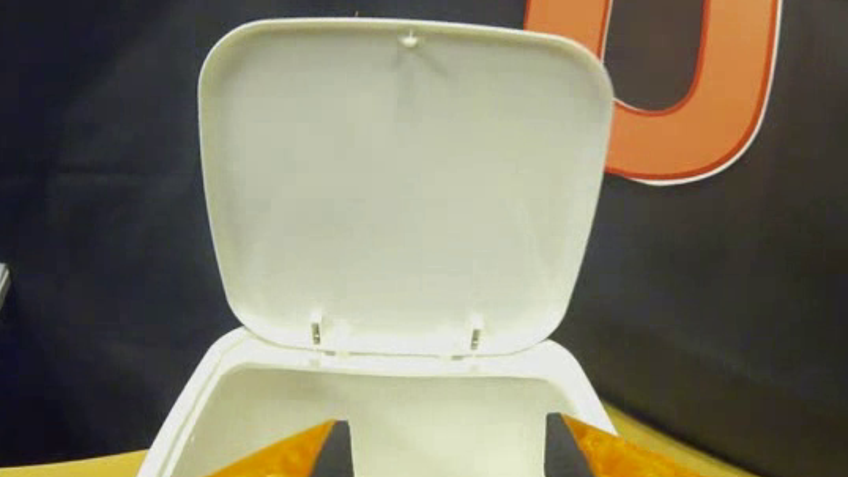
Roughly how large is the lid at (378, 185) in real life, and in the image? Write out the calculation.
Actual span ≈ 19.0 cm
Edge pixels: (204, 178), (598, 196)
Span in pixels = √((598 − 204)² + (196 − 178)²) = 394 px
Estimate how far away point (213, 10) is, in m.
0.617
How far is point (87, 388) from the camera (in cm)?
78.8
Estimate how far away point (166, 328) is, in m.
0.880
